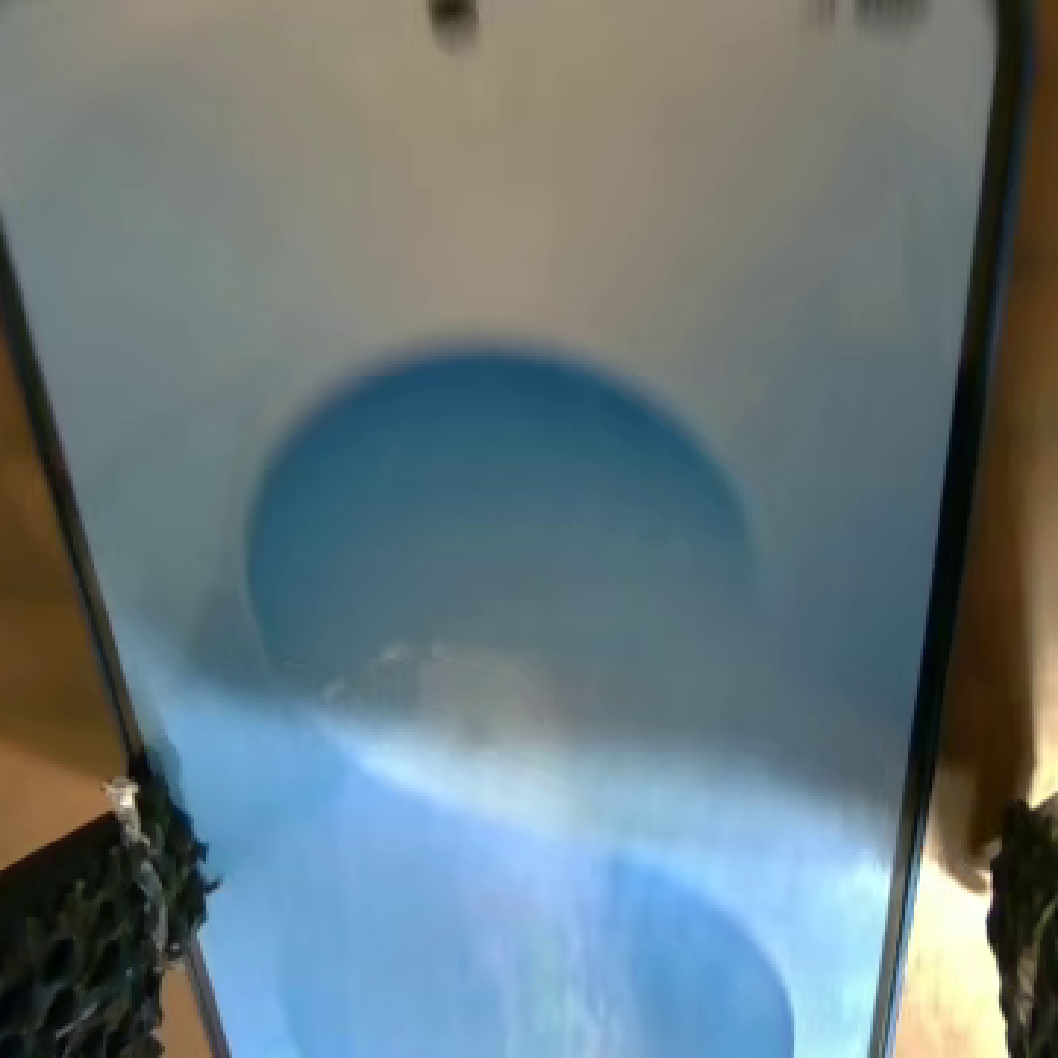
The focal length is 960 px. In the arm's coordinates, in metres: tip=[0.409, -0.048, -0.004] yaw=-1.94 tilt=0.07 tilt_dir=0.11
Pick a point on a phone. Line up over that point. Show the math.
Phone: at (495, 280)
Where the gripper would land: (589, 839)
Offset right in the picture ≈ -0.008 m
Offset up in the picture ≈ 0.056 m
Picture right, in the arm's axes = (cos(yaw), sin(yaw)) = (cos(-1.94), sin(-1.94)) = (-0.361, -0.933)
Picture up, in the arm's axes = (-sin(yaw), cos(yaw)) = (0.933, -0.361)
Move = offset right × picture right + offset up × picture up = -0.008 × (-0.361, -0.933) + 0.056 × (0.933, -0.361) = (0.055, -0.013) m
Target = tip + move = (0.409, -0.048) + (0.055, -0.013) = (0.464, -0.061) m
Distance to move = √(0.055² + (-0.013)²) = 0.057 m
Lined up before the move (within 0.02 m)? 0.057 ≥ 0.02, so no
